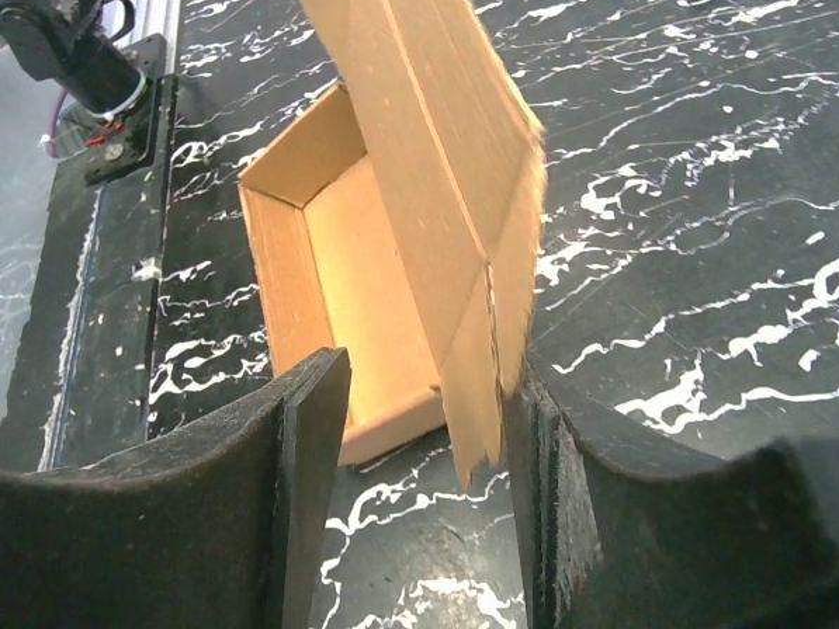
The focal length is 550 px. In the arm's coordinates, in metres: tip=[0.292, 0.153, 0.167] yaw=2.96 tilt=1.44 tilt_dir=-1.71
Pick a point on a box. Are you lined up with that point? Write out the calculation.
Box: pixel (375, 277)
Going straight down, the gripper lands at: (514, 482)
Offset right in the image ~ -0.071 m
Offset up in the image ~ 0.118 m
Image right, in the arm's axes = (cos(yaw), sin(yaw)) = (cos(2.96), sin(2.96)) = (-0.984, 0.181)
Image up, in the arm's axes = (-sin(yaw), cos(yaw)) = (-0.181, -0.984)
Move = offset right * image right + offset up * image up = -0.071 * (-0.984, 0.181) + 0.118 * (-0.181, -0.984) = (0.049, -0.129) m
Goal = tip + move = (0.292, 0.153) + (0.049, -0.129) = (0.341, 0.024) m
Distance to move = sqrt(0.049**2 + (-0.129)**2) = 0.138 m
Lined up (within 0.02 m)? 0.138 >= 0.02, so no
